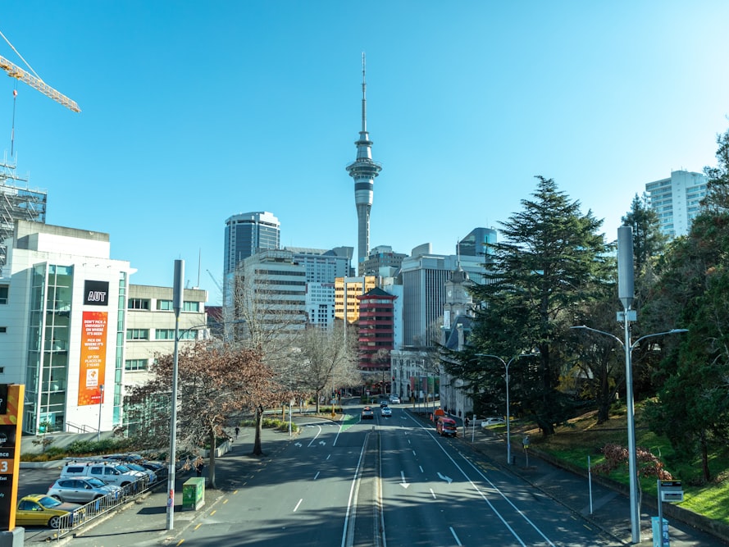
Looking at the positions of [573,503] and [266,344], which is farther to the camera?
[266,344]

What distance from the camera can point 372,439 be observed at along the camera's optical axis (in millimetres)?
54751

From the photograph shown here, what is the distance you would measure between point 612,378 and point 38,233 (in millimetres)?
53389

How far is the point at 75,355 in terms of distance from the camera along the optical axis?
146 feet

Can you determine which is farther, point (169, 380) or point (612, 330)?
point (612, 330)

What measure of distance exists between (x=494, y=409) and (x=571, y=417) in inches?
247

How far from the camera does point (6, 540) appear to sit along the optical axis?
58.4 feet

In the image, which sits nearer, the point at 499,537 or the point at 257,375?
the point at 499,537

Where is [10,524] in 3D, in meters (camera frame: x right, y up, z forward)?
(-11.43, -8.10, 18.08)

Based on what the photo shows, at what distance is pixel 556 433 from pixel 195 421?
111 feet

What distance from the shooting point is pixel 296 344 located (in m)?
70.8

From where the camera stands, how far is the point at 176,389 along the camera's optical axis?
28276 mm

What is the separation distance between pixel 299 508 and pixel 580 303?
29766 mm

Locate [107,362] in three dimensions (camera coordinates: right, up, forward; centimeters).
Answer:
(-2165, -754, 4730)

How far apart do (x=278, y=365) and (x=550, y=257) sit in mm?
26804

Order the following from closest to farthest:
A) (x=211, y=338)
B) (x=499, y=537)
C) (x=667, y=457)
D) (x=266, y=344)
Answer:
(x=499, y=537) → (x=667, y=457) → (x=211, y=338) → (x=266, y=344)

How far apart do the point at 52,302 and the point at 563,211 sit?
42532mm

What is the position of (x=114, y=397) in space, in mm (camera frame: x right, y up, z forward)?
(-21483, -10638, 48172)

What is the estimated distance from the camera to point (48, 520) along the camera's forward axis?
2367 cm

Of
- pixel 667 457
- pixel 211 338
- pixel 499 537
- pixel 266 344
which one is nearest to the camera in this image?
pixel 499 537

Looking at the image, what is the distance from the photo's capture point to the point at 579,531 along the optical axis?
2374cm

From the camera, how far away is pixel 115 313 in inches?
1884

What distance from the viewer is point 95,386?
45.7 metres
